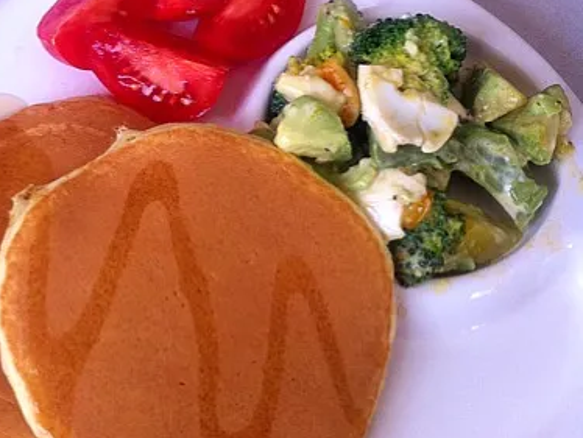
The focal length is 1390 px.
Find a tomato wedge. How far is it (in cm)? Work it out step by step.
Position in the image: (155, 70)
Edges: (88, 39), (215, 100)
Size in pixels = sqrt((215 - 88)^2 + (100 - 39)^2) = 141 px
Physical size ≈ 4.6 cm
Depth = focal length * physical size / size in pixels = 1390 * 4.6 / 141 = 45.3 cm
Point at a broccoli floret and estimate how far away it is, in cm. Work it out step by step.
Position in the image: (413, 50)
Edges: (356, 36), (460, 63)
Size in pixels = sqrt((460 - 356)^2 + (63 - 36)^2) = 107 px
Physical size ≈ 3.4 cm
Depth = focal length * physical size / size in pixels = 1390 * 3.4 / 107 = 44.2 cm
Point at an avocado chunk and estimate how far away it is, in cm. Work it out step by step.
Position in the image: (312, 131)
Edges: (282, 113), (351, 156)
Size in pixels = sqrt((351 - 282)^2 + (156 - 113)^2) = 81 px
Physical size ≈ 2.5 cm
Depth = focal length * physical size / size in pixels = 1390 * 2.5 / 81 = 42.9 cm
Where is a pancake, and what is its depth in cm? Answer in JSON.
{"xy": [195, 328], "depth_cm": 39.6}
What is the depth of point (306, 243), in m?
0.414
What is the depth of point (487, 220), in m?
0.433
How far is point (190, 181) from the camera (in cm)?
41.5
